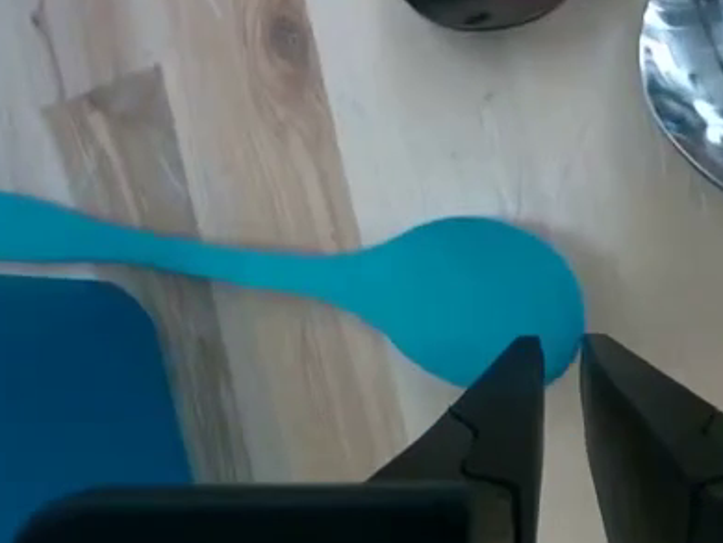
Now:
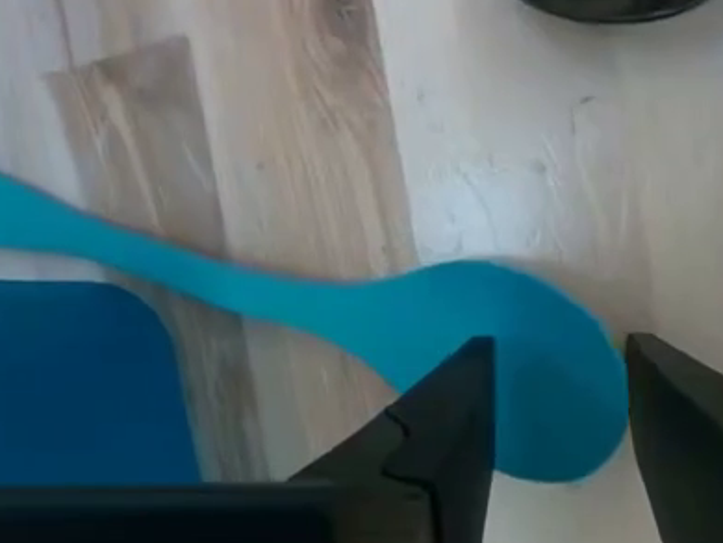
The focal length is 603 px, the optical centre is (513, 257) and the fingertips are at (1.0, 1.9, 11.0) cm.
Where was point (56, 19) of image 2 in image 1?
[49, 61]
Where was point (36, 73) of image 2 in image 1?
[33, 108]
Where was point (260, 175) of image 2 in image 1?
[225, 177]
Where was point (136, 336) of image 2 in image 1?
[120, 329]
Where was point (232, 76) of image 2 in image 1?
[199, 97]
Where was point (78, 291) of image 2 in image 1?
[71, 290]
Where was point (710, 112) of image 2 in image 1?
[587, 97]
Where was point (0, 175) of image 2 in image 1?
[28, 198]
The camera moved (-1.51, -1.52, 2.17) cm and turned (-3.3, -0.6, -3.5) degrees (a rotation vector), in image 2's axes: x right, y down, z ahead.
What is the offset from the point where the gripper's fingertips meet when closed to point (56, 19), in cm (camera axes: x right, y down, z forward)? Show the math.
In image 1: (49, 61)
Lens distortion: small
Without the rotation = (49, 61) rotated by (3.3, 0.6, 3.5) degrees = (63, -5)
Parallax in y = -5 - 19 = -24 px
Pixels from centre = -5 - 257 = -262 px
Depth = (focal length * move down - pixels from centre * move ahead) / parallax = (603 * (-1.52) - (-262) * 2.17) / (-24) = (-916.56 - (-568.54)) / (-24) = -348.02 / (-24) = 14.5 cm
Right of the camera ~ -11.2 cm
Down from the camera ~ -5.8 cm
Offset = (right, down, depth) - fingertips = (-11.2, -5.8, 14.5) - (1.0, 1.9, 11.0) = (-12.2, -7.7, 3.5) cm
Between the fingers? no
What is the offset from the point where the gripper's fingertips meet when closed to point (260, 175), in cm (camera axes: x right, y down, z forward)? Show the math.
In image 1: (225, 177)
Lens distortion: small
Without the rotation = (225, 177) rotated by (3.3, 0.6, 3.5) degrees = (236, 124)
Parallax in y = 124 - 175 = -51 px
Pixels from centre = 124 - 257 = -133 px
Depth = (focal length * move down - pixels from centre * move ahead) / parallax = (603 * (-1.52) - (-133) * 2.17) / (-51) = (-916.56 - (-288.61)) / (-51) = -627.95 / (-51) = 12.3 cm
Right of the camera = (x - centre x) * depth / focal length = (260 - 513) * 12.3 / 603 = -5.2 cm
Down from the camera = (y - centre y) * depth / focal length = (175 - 257) * 12.3 / 603 = -1.7 cm
Offset = (right, down, depth) - fingertips = (-5.2, -1.7, 12.3) - (1.0, 1.9, 11.0) = (-6.2, -3.6, 1.3) cm
Between the fingers? no
